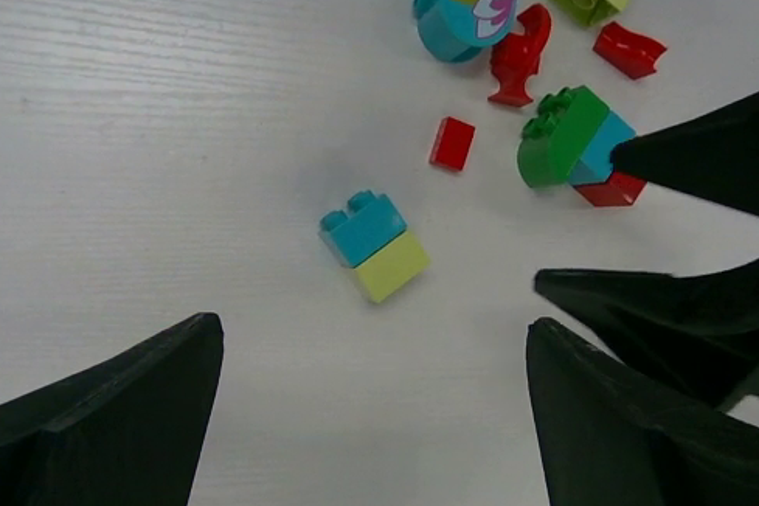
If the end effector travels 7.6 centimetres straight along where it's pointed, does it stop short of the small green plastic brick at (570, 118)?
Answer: yes
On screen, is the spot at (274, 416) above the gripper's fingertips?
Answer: no
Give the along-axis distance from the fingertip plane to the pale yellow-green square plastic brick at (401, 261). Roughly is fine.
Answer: about 0.09 metres
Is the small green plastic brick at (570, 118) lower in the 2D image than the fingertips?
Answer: no
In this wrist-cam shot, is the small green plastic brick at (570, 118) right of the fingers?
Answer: yes
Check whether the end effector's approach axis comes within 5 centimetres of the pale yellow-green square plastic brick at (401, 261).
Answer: no
